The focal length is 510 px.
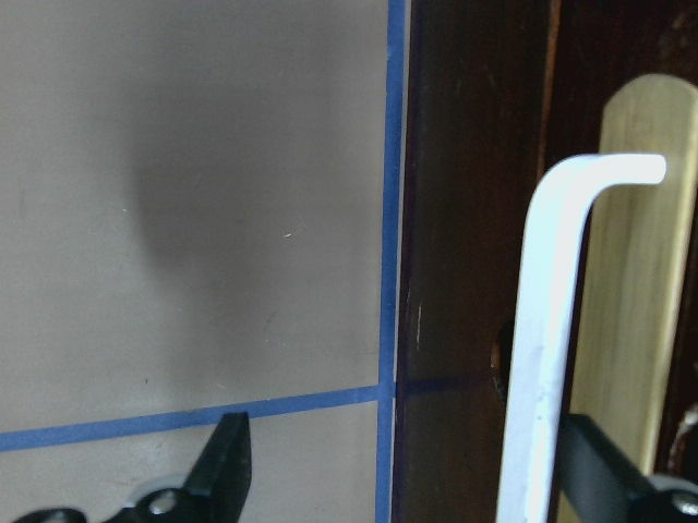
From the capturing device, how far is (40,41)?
223mm

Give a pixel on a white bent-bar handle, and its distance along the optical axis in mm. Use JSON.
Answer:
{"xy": [542, 328], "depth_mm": 130}

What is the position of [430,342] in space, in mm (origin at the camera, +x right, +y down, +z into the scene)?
(42, 42, 269)

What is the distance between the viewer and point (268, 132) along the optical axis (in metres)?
0.260

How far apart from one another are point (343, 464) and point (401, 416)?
0.156 ft

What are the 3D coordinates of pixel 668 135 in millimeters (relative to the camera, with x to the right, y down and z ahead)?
(81, -33, 129)

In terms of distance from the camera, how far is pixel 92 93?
0.233 m

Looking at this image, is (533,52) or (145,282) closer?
(533,52)

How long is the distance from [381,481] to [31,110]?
0.912ft

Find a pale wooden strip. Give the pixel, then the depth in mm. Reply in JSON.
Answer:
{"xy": [644, 252], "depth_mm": 135}

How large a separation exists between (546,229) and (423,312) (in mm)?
149

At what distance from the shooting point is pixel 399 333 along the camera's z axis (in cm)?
29.8

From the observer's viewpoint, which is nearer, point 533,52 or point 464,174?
point 533,52

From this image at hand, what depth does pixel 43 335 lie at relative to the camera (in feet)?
0.805

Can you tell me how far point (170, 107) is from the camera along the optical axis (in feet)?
0.801

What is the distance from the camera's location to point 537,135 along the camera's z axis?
0.614ft

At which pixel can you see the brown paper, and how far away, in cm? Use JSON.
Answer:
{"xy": [196, 217], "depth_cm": 25.7}

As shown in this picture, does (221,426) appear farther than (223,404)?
No

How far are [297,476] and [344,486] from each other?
0.032 meters

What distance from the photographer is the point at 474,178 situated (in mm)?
225
